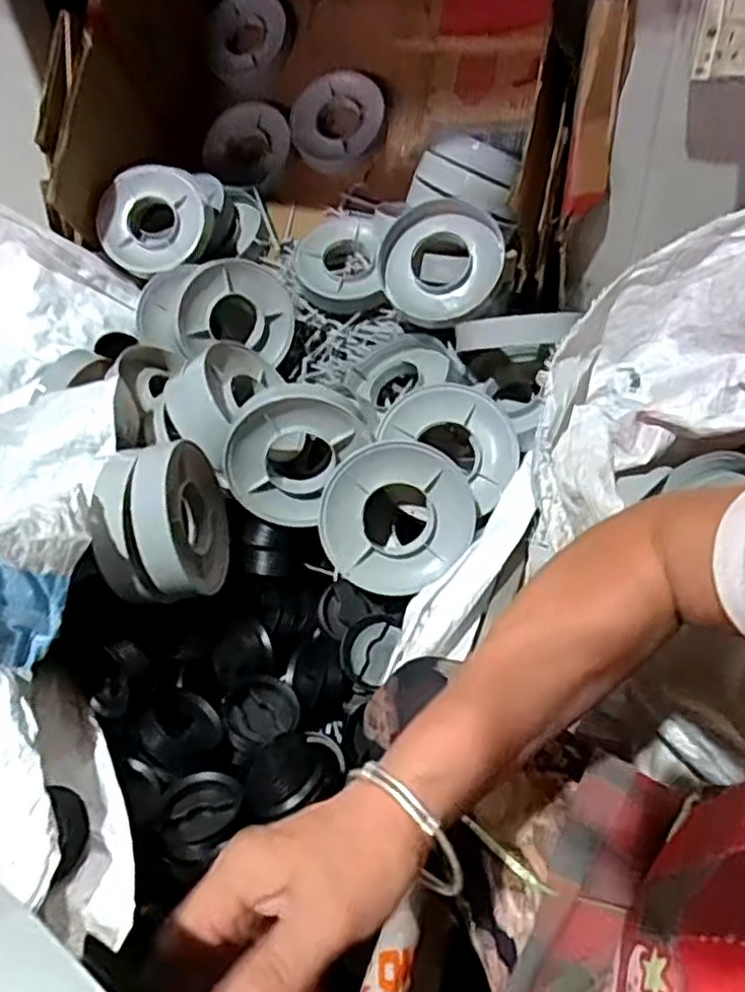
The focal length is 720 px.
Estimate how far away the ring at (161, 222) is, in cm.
105.7
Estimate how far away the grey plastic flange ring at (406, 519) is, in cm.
72.7
